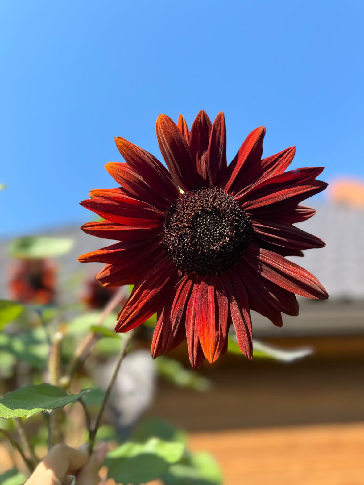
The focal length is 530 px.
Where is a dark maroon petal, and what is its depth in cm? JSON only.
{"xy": [192, 328], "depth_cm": 30.4}
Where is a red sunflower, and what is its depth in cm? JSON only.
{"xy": [205, 235], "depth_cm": 32.9}
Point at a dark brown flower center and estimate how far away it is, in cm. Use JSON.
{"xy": [206, 231], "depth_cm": 33.0}
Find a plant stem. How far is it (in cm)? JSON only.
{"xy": [109, 390], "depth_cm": 31.7}
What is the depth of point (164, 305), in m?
0.315
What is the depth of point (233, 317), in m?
0.304
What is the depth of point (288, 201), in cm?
30.3
